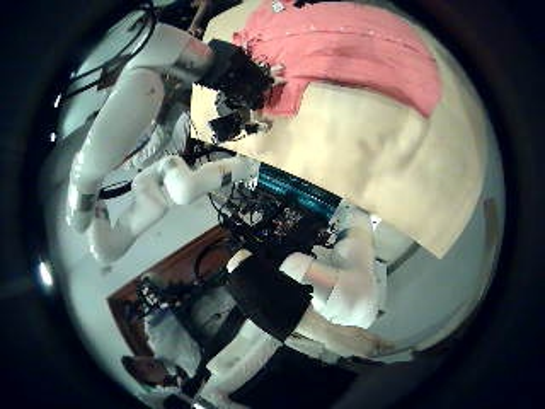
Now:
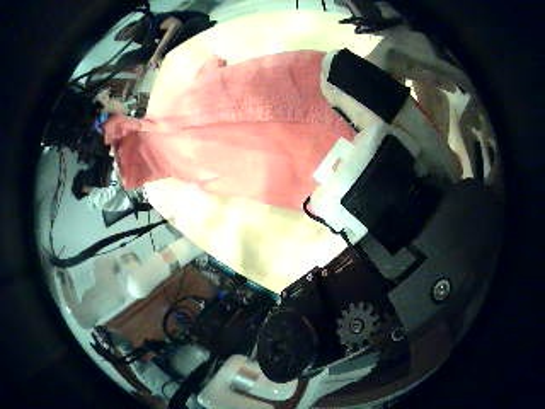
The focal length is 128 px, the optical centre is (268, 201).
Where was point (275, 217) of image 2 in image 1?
[339, 100]
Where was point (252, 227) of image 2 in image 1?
[319, 113]
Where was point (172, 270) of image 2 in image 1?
[224, 183]
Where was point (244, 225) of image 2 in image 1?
[310, 114]
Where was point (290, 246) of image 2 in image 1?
[354, 126]
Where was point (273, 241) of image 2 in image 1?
[338, 123]
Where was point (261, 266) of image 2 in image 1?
[324, 158]
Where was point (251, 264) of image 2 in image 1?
[313, 159]
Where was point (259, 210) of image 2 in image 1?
[325, 96]
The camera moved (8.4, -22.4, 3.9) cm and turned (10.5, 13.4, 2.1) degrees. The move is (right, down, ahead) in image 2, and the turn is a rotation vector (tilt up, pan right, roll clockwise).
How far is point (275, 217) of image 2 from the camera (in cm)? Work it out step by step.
Same point in image 1: (339, 100)
Lens distortion: too large to triangulate
Estimated depth ~ 25.4 cm
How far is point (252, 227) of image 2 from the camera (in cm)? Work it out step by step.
Same point in image 1: (319, 113)
Lens distortion: too large to triangulate
Estimated depth ~ 28.2 cm
